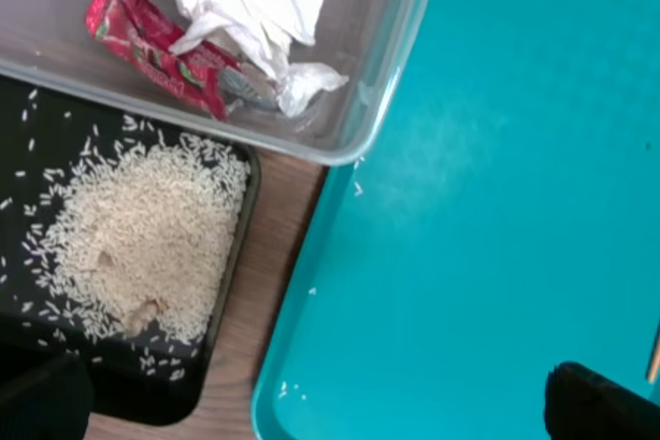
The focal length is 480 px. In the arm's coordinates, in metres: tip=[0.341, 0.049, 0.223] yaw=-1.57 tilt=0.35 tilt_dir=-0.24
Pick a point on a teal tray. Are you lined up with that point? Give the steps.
Teal tray: at (484, 271)
Spot straight below the gripper: (291, 223)
Error right in the image: about 0.135 m
Error up in the image: about -0.034 m
Image right, in the arm's axes = (cos(yaw), sin(yaw)) = (cos(-1.57), sin(-1.57)) = (0.001, -1.000)
Image up, in the arm's axes = (-sin(yaw), cos(yaw)) = (1.000, 0.001)
Move = error right * image right + error up * image up = 0.135 * (0.001, -1.000) + (-0.034) * (1.000, 0.001) = (-0.034, -0.135) m
Goal = tip + move = (0.341, 0.049) + (-0.034, -0.135) = (0.307, -0.086) m
Length of the move = sqrt((-0.034)^2 + (-0.135)^2) = 0.139 m
Lined up (within 0.02 m)? 0.139 >= 0.02, so no
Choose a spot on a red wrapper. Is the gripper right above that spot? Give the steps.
Red wrapper: at (128, 24)
Spot straight below the gripper: (291, 223)
Error right in the image: about -0.088 m
Error up in the image: about 0.113 m
Image right, in the arm's axes = (cos(yaw), sin(yaw)) = (cos(-1.57), sin(-1.57)) = (0.001, -1.000)
Image up, in the arm's axes = (-sin(yaw), cos(yaw)) = (1.000, 0.001)
Move = error right * image right + error up * image up = -0.088 * (0.001, -1.000) + 0.113 * (1.000, 0.001) = (0.113, 0.088) m
Goal = tip + move = (0.341, 0.049) + (0.113, 0.088) = (0.454, 0.137) m
Length of the move = sqrt(0.113^2 + 0.088^2) = 0.143 m
Lined up (within 0.02 m)? 0.143 >= 0.02, so no
